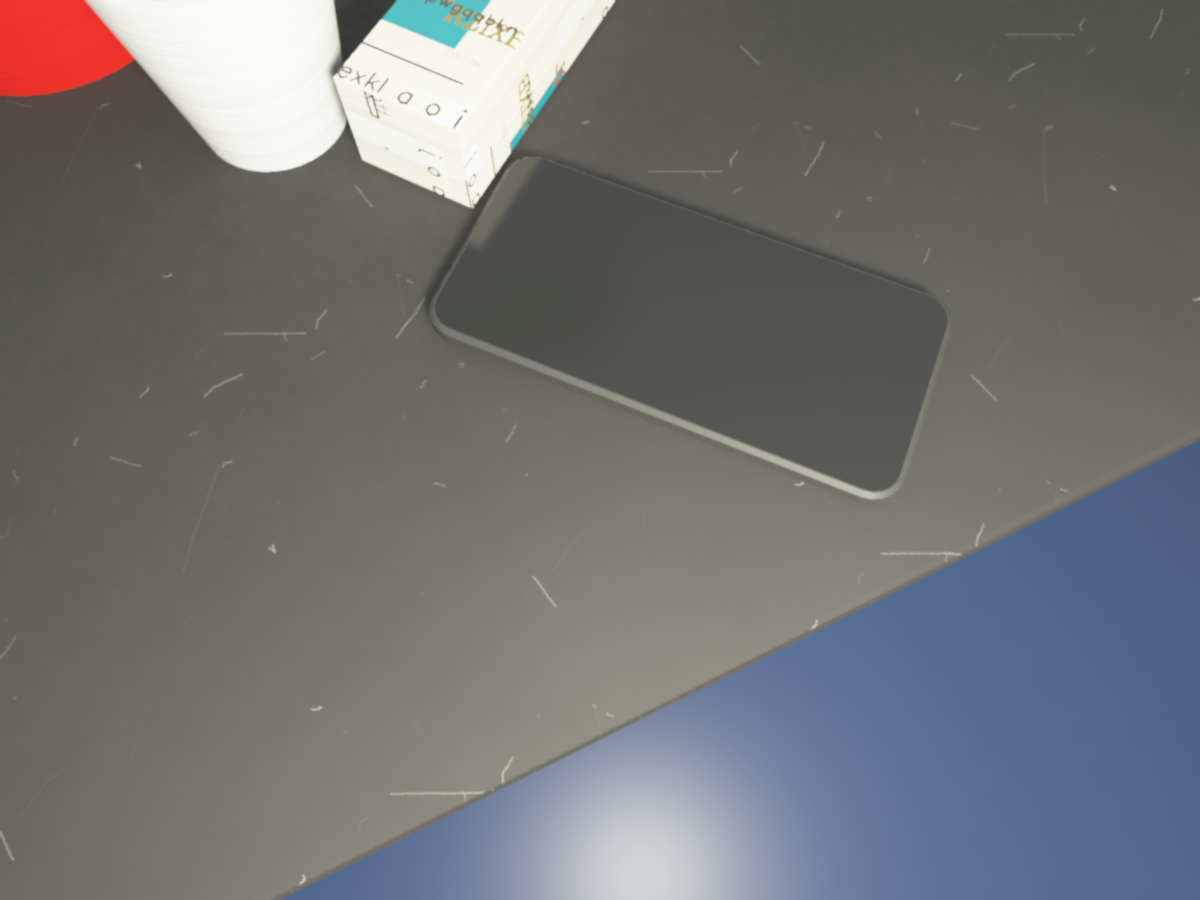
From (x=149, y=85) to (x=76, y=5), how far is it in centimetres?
3.3

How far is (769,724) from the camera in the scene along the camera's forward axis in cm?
95.5

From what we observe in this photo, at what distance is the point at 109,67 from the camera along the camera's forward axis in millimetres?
327

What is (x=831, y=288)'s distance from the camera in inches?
11.35

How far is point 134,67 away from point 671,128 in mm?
204

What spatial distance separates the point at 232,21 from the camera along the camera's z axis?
0.24 metres

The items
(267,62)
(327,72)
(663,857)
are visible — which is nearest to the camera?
(267,62)

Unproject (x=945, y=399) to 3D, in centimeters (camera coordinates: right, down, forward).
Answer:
(11.2, -1.6, 28.3)

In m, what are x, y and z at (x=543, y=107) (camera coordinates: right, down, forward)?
(-0.021, -0.128, 0.326)

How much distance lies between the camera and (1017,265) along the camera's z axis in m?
0.30

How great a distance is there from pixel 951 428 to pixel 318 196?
0.23 meters

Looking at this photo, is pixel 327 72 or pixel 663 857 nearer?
pixel 327 72

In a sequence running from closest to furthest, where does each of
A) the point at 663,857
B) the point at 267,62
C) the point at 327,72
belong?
the point at 267,62 < the point at 327,72 < the point at 663,857

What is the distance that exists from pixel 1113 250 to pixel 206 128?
1.028ft

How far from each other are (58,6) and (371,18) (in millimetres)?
106

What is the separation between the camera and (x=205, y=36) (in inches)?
9.72

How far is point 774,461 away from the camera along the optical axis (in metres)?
0.27

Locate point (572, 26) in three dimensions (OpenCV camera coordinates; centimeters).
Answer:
(-1.0, -15.4, 31.8)

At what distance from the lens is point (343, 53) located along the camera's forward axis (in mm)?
334

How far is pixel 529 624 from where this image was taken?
10.02 inches

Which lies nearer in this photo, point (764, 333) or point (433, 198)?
point (764, 333)

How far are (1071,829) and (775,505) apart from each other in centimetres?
87.4
